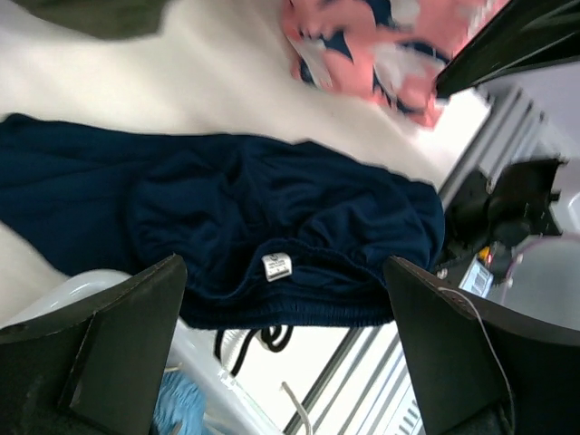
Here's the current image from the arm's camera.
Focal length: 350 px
Prompt: How far left or right of the fingertips is the small white label at (277, 266)? Tell me briefly.
Response: Roughly 1.3 cm left for the small white label at (277, 266).

Prompt: Point to the black drawstring, then give the depth in cm.
Response: (265, 339), 37.3 cm

